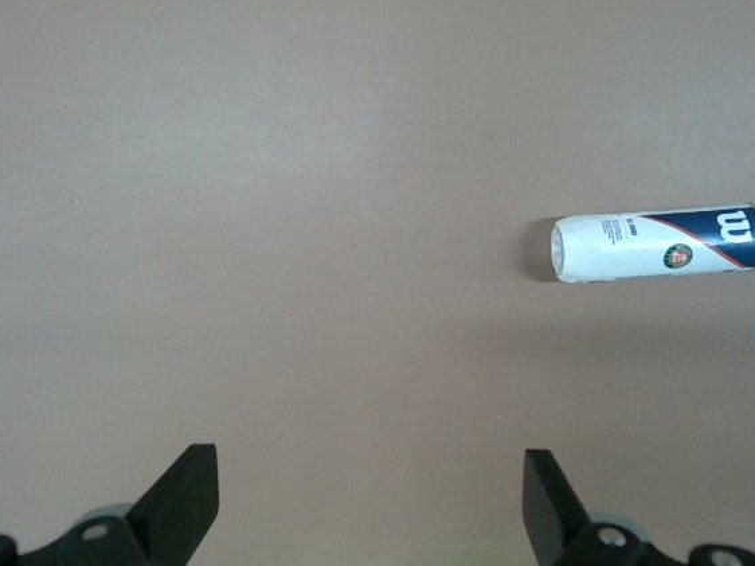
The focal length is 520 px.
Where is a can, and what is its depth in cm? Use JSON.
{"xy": [712, 238], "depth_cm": 54.1}
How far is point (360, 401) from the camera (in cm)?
66.3
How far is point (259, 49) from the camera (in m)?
0.59
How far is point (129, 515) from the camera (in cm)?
11.7
